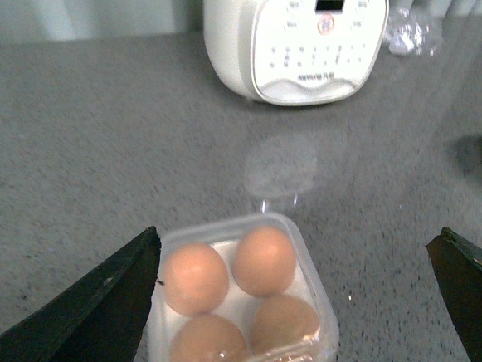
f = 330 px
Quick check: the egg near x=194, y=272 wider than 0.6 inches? yes
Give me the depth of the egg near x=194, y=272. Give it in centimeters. 18.8 centimeters
